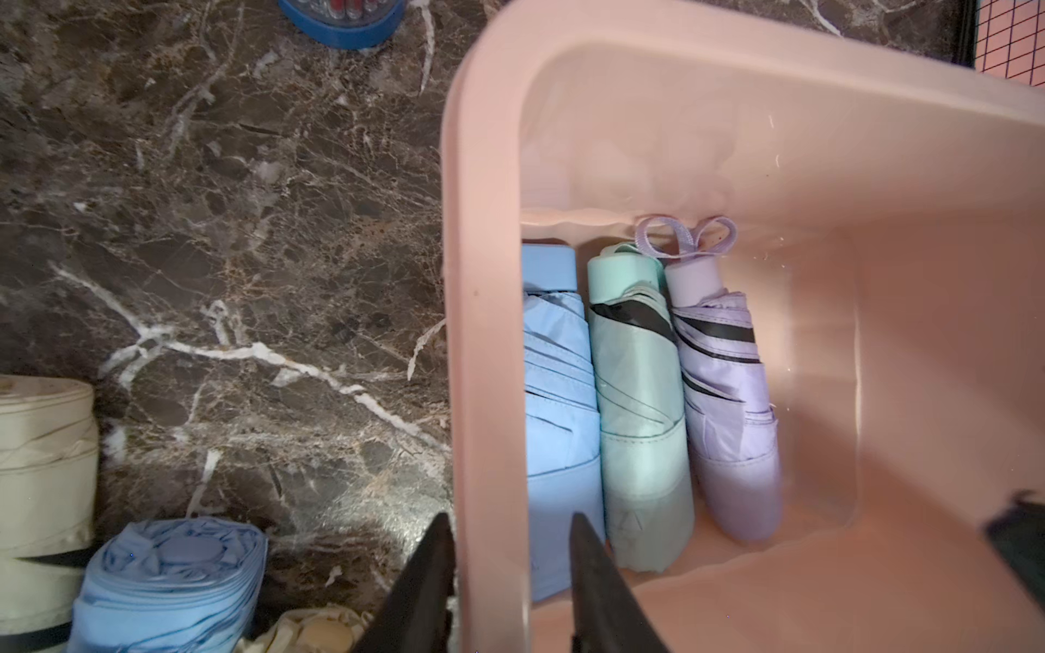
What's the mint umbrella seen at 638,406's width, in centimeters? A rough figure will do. about 5 centimeters
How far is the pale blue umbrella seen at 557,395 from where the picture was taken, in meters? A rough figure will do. about 0.18 meters
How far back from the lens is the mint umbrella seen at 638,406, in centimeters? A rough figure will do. about 18 centimeters
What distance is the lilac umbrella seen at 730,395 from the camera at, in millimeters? about 197 millimeters
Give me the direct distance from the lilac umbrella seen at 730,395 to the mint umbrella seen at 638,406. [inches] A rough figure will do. about 2 inches
